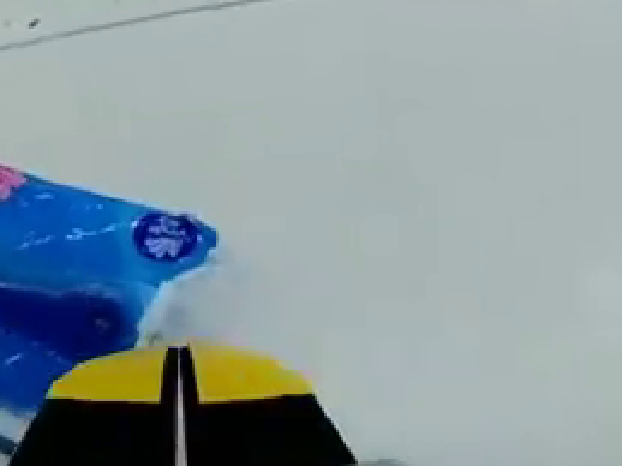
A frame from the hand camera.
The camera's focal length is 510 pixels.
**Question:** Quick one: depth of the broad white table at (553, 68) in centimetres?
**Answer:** around 23.4 cm

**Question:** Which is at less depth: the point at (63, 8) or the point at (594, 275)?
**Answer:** the point at (594, 275)

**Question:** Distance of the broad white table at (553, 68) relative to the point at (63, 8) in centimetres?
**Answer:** around 35.6 cm

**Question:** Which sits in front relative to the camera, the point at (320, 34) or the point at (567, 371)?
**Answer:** the point at (567, 371)

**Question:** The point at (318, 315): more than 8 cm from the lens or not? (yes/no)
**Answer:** yes

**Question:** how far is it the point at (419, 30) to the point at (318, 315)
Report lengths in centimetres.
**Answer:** around 17.4 cm

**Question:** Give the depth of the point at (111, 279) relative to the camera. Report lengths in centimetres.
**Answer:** around 15.7 cm

